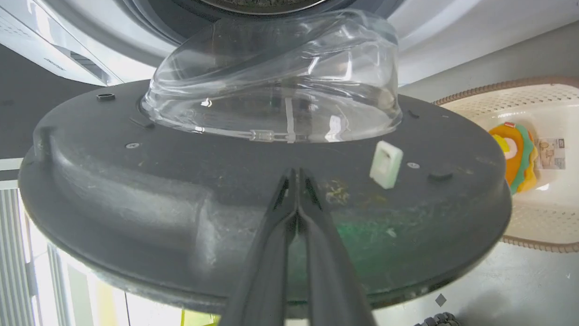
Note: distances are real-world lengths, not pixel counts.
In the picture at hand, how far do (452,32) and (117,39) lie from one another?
1.621 feet

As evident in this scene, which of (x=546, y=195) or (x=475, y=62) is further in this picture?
(x=475, y=62)

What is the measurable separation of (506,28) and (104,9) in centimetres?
56.1

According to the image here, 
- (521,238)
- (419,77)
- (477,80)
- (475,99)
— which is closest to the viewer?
(521,238)

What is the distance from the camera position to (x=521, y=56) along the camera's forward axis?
40.2 centimetres

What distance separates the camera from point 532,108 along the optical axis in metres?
0.40

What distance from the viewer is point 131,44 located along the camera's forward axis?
0.34m

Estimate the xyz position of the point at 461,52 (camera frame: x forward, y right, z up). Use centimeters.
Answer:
(41.8, 32.2, 20.7)

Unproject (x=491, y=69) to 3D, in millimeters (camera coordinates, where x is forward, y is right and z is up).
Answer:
(453, 415, 192)

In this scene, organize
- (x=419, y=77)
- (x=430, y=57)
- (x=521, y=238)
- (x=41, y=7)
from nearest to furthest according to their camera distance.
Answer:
1. (x=41, y=7)
2. (x=521, y=238)
3. (x=430, y=57)
4. (x=419, y=77)

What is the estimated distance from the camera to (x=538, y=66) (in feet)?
1.25

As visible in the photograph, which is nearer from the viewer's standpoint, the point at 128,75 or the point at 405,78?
the point at 128,75

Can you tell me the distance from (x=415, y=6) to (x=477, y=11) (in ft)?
0.26

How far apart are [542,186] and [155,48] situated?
703 mm

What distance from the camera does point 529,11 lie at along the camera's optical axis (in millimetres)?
286

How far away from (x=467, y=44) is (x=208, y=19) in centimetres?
44.6

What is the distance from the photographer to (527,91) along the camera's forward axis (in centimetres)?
33.2

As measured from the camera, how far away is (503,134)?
0.40m

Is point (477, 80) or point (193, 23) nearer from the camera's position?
point (193, 23)

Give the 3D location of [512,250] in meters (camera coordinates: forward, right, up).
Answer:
(0.461, 0.466, -0.184)

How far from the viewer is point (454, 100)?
405mm

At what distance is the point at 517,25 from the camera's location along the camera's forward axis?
1.049 feet

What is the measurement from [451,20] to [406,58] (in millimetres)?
113
